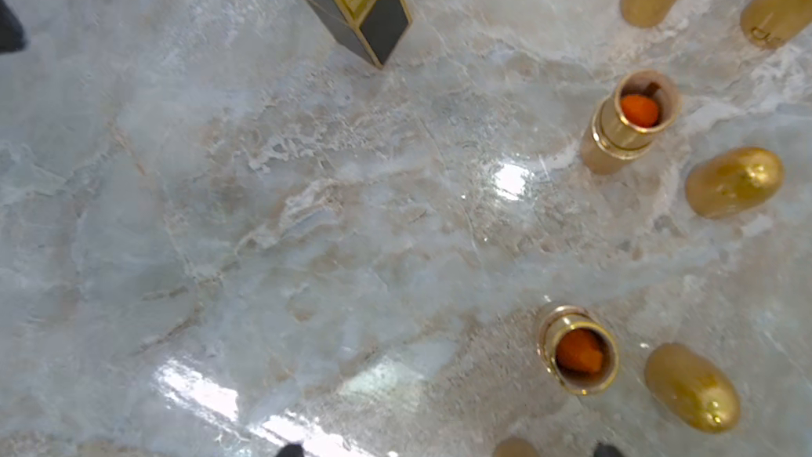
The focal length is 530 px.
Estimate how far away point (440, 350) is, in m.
0.188
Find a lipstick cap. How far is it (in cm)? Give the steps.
Pixel: (732, 181)
Edges: (724, 153), (744, 209)
Apparent size = √((744 - 724)² + (209 - 153)²) = 59 px
True size ≈ 1.7 cm
Depth = focal length · true size / apparent size = 530 · 1.7 / 59 = 15.3 cm
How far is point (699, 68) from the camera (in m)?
0.195
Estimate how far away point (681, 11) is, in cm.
20.0
